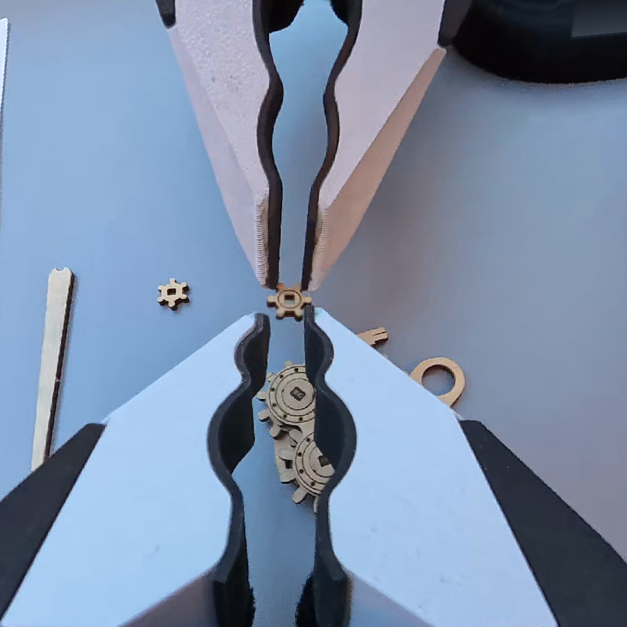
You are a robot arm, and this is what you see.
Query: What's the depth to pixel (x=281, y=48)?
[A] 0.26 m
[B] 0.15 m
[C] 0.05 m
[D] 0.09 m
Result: A
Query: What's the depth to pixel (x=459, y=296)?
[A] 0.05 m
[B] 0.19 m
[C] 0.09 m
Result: B
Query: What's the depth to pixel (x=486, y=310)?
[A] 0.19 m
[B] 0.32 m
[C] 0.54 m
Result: A
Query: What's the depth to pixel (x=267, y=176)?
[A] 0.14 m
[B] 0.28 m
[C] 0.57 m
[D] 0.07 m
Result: A
